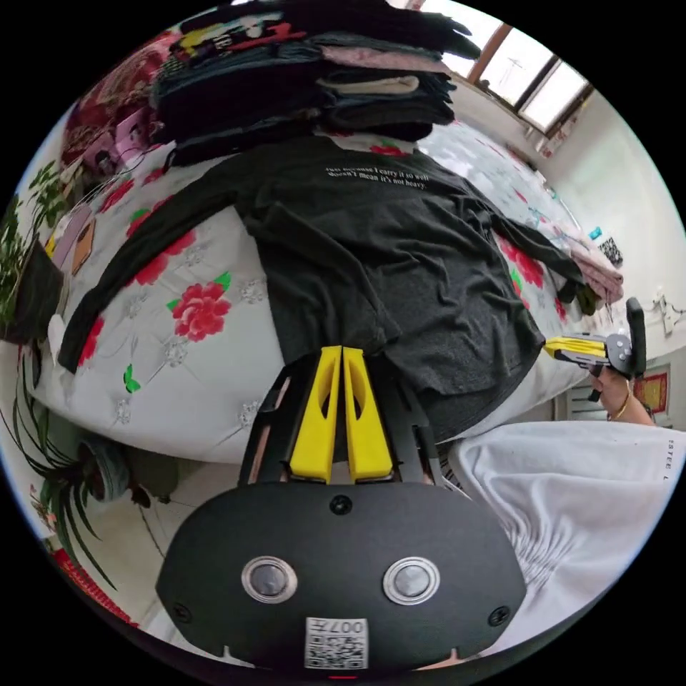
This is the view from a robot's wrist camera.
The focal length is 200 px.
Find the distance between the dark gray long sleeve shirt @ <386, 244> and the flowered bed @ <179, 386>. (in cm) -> 33.3 cm
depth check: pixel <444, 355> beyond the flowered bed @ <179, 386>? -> yes
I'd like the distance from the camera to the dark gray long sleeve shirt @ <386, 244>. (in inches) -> 10.5 in
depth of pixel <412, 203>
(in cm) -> 30.8 cm
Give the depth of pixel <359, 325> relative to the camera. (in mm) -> 223 mm
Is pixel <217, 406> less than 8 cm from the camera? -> no
